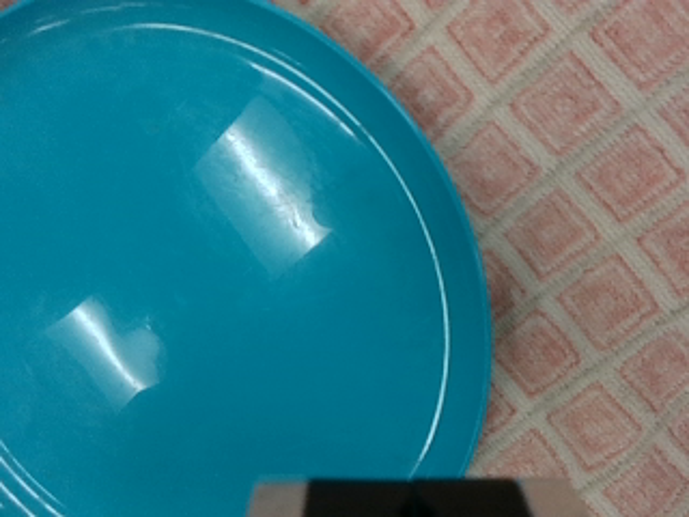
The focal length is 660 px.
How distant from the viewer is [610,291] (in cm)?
15.7

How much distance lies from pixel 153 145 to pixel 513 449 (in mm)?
122

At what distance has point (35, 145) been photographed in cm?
17.8

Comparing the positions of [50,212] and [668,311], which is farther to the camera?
[50,212]

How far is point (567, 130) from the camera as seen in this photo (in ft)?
0.500

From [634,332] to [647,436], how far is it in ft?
0.089

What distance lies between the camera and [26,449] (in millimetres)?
199

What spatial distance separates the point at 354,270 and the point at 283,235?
20 millimetres

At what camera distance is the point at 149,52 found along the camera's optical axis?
166 mm

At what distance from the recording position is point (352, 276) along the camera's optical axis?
0.167 m

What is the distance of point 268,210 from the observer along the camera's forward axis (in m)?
0.169

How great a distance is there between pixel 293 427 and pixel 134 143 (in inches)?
3.41

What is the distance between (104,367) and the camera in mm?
188

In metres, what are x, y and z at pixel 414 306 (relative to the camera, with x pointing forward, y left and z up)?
(0.165, -0.015, -0.012)

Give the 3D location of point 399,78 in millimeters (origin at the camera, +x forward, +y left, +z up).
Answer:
(159, -11, 43)

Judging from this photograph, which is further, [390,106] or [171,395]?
[171,395]

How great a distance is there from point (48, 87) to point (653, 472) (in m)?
0.183

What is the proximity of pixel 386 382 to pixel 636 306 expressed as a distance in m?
0.063

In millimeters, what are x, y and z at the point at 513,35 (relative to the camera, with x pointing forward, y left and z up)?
(151, -36, 51)

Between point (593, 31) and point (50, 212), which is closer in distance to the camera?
point (593, 31)

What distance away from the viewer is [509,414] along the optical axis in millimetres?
171
